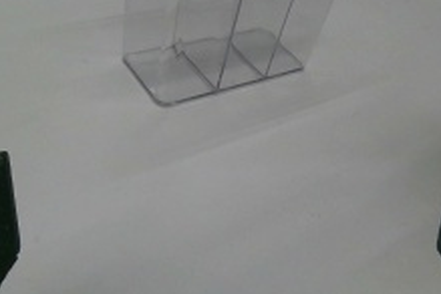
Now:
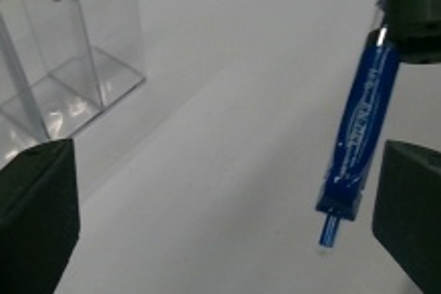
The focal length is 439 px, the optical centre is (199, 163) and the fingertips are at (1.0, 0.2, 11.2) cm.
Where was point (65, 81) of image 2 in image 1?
[238, 46]
